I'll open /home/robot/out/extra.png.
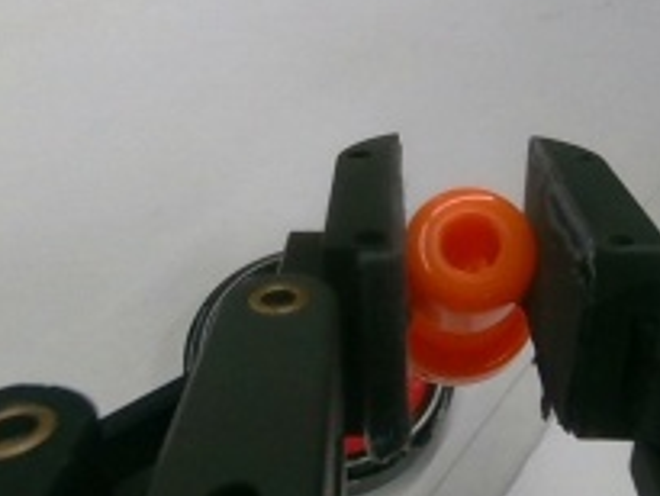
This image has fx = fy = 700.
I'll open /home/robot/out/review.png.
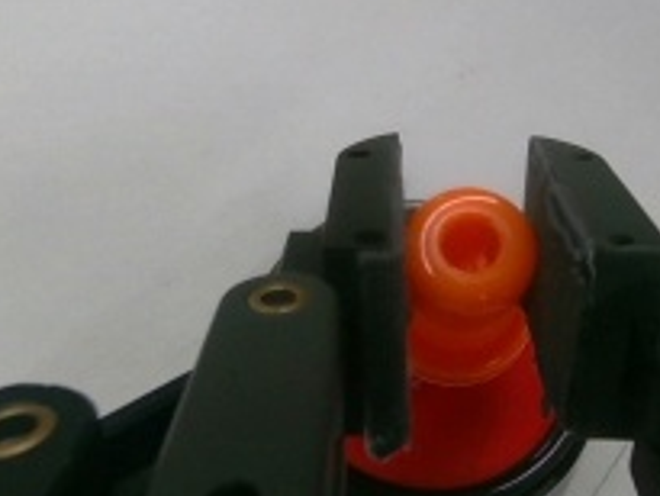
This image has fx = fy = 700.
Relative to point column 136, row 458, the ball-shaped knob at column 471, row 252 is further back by 1 inch.
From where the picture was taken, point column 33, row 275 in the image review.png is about 6 inches away.
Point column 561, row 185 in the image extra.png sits 4 inches from the camera.
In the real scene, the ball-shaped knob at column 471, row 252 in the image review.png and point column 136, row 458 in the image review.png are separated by 2 inches, point to point.
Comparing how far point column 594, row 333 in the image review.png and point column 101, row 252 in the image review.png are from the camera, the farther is point column 101, row 252 in the image review.png.
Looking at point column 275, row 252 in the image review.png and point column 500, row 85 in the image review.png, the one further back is point column 500, row 85 in the image review.png.
